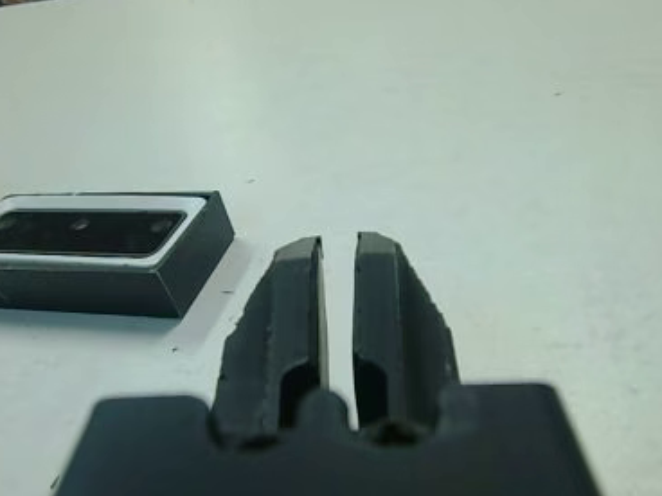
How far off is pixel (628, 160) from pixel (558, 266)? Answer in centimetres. 7.0cm.
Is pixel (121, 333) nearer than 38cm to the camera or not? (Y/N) Y.
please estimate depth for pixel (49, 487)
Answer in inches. 5.5in.
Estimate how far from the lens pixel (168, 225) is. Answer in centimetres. 19.3cm.
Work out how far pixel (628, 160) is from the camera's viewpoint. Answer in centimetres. 20.7cm.
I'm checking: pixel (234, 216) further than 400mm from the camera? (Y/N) N.
